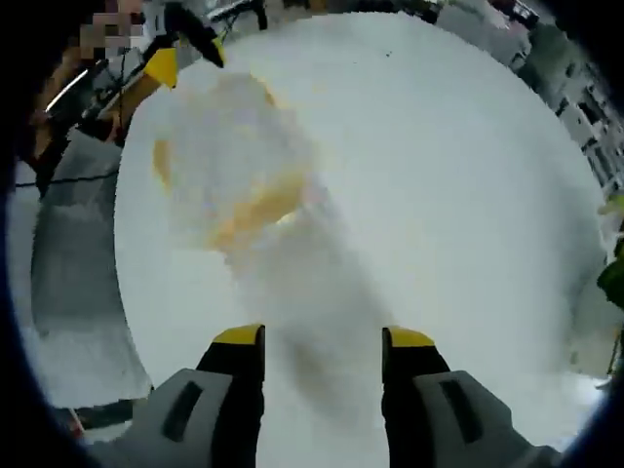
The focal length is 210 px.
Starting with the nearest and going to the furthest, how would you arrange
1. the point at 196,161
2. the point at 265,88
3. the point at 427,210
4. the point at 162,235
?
1. the point at 427,210
2. the point at 162,235
3. the point at 196,161
4. the point at 265,88

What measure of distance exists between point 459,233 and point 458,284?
48 mm

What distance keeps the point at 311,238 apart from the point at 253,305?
79mm

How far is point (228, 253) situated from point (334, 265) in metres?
0.100

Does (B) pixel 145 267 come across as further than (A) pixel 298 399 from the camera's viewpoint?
Yes

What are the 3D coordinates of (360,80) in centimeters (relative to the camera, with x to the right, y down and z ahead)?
(6.1, -23.4, 23.8)

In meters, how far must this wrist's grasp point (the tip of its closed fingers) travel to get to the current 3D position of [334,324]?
0.032

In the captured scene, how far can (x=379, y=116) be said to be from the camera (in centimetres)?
21.1

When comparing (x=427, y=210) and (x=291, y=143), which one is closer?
(x=427, y=210)

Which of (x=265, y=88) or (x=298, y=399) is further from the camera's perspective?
(x=265, y=88)

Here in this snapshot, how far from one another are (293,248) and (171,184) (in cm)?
20.2

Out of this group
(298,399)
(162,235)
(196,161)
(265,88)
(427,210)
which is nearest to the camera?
(298,399)

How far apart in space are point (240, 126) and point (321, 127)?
0.111 m

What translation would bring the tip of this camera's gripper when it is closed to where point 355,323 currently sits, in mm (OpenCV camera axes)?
(18, 14, 27)

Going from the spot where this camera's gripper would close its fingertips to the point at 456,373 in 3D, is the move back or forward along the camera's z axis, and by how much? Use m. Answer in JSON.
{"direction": "back", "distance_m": 0.079}

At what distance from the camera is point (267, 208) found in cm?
19.1

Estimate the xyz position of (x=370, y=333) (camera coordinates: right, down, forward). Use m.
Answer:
(0.041, 0.078, 0.150)

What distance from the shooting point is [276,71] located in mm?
269

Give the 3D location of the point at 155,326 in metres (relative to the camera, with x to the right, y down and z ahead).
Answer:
(-0.194, 0.105, 0.171)

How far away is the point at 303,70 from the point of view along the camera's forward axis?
260 mm

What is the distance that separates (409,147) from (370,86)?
5.01 inches

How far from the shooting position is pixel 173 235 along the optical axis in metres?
0.198

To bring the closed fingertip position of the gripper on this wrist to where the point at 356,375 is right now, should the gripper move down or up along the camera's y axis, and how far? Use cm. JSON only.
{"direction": "down", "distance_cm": 5.9}

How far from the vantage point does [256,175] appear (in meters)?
0.203

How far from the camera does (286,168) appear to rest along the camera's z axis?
201 mm

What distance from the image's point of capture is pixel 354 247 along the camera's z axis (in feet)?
0.563

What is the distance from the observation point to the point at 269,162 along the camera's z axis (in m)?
0.206
